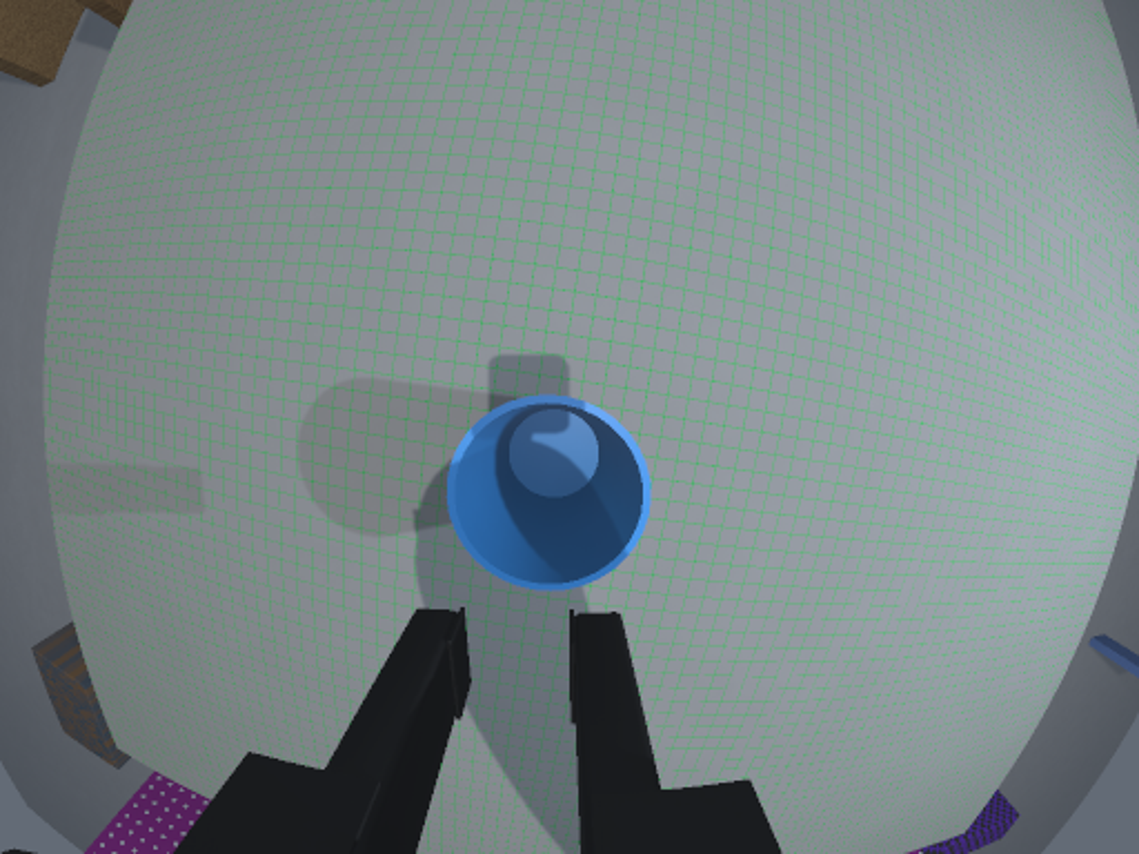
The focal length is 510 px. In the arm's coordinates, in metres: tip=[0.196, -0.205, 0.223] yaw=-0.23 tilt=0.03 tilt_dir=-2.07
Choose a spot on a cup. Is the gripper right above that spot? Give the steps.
Cup: at (548, 492)
Going straight down, the gripper lands at: (546, 474)
Error right in the picture ~ 0.001 m
Error up in the picture ~ -0.010 m
Picture right, in the arm's axes = (cos(yaw), sin(yaw)) = (cos(-0.23), sin(-0.23)) = (0.974, -0.228)
Picture up, in the arm's axes = (-sin(yaw), cos(yaw)) = (0.228, 0.974)
Move = error right * picture right + error up * picture up = 0.001 * (0.974, -0.228) + (-0.010) * (0.228, 0.974) = (-0.001, -0.010) m
Target = tip + move = (0.196, -0.205) + (-0.001, -0.010) = (0.195, -0.215) m
Distance to move = sqrt((-0.001)**2 + (-0.010)**2) = 0.010 m
Lined up (within 0.02 m)? 0.010 < 0.02, so yes
